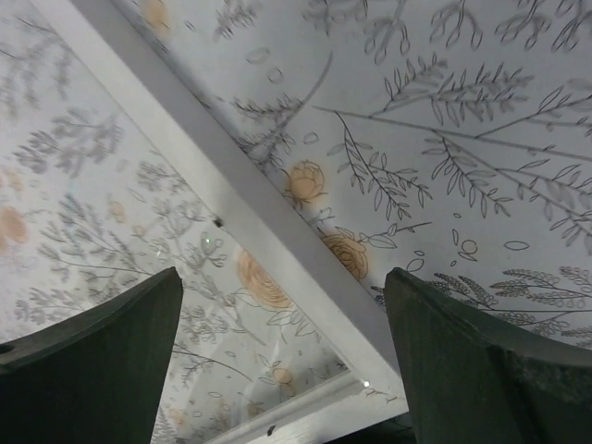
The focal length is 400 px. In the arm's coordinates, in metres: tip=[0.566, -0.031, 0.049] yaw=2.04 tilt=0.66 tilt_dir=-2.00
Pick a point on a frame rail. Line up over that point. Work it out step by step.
Frame rail: pixel (258, 213)
Where the gripper would land: (309, 248)
Gap right in the picture ≈ -0.020 m
Gap up in the picture ≈ 0.015 m
Picture right, in the arm's axes = (cos(yaw), sin(yaw)) = (cos(2.04), sin(2.04)) = (-0.452, 0.892)
Picture up, in the arm's axes = (-sin(yaw), cos(yaw)) = (-0.892, -0.452)
Move = gap right × picture right + gap up × picture up = -0.020 × (-0.452, 0.892) + 0.015 × (-0.892, -0.452) = (-0.004, -0.025) m
Target = tip + move = (0.566, -0.031) + (-0.004, -0.025) = (0.562, -0.056) m
Distance to move = √((-0.004)² + (-0.025)²) = 0.025 m
Lined up before the move (within 0.02 m)? 0.025 ≥ 0.02, so no
